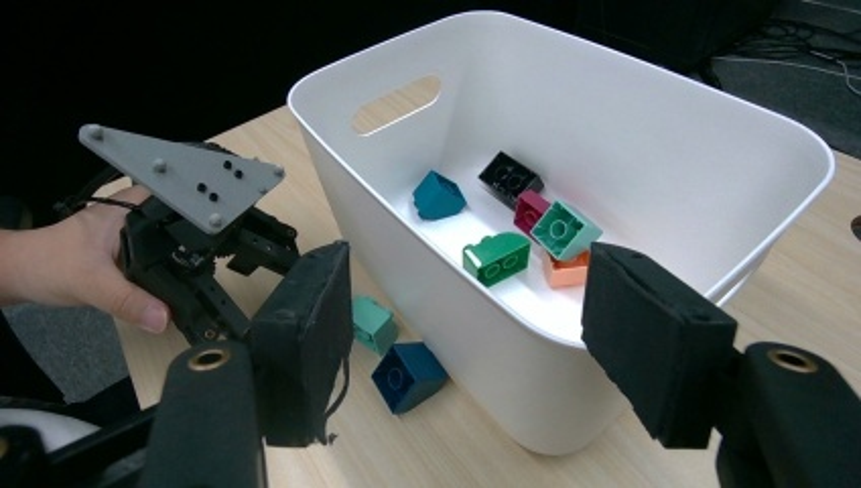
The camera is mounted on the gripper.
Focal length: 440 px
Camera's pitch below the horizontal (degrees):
48
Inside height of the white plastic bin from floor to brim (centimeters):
14.2
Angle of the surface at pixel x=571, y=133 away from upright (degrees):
3
